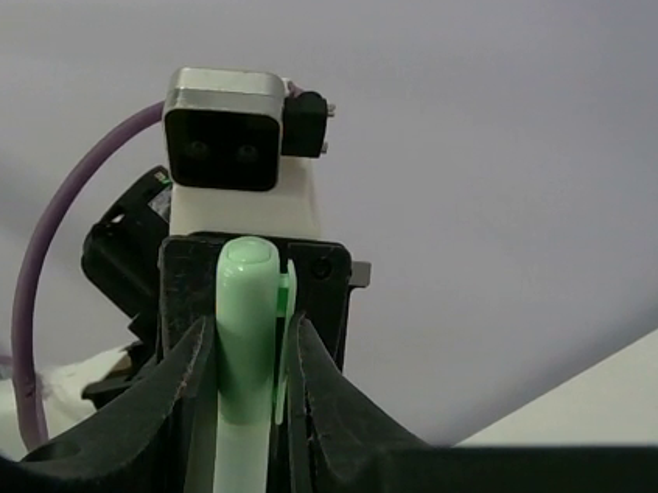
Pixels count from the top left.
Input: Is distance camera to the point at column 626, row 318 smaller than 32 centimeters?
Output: no
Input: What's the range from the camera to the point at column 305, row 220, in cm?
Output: I'd say 23.5 centimeters.
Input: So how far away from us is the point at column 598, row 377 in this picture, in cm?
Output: Close to 59.8 centimeters.
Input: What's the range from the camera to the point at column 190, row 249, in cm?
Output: I'd say 20.9 centimeters.
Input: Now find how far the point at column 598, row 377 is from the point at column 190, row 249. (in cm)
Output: 50.6 centimeters or so.
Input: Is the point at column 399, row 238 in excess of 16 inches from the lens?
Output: yes
